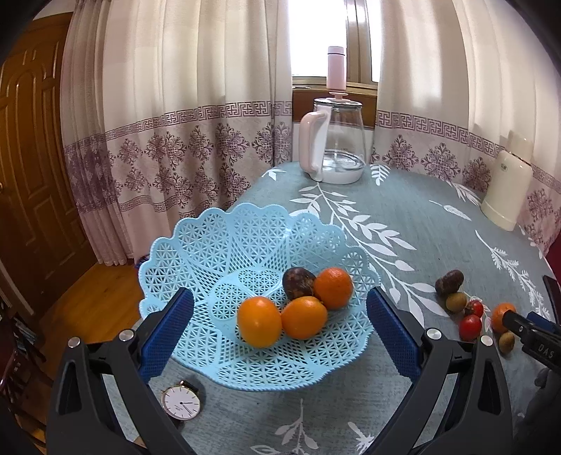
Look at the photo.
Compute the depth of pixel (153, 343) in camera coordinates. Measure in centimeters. It's 6.5 centimeters away.
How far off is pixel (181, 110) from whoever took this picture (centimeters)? Approximately 62.3 centimeters.
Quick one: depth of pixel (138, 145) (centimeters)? The depth is 80.1 centimeters.
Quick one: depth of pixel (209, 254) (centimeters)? Close to 24.2 centimeters.
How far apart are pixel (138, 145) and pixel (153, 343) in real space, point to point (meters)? Roughly 1.048 meters.
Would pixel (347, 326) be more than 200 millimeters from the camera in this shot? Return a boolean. False
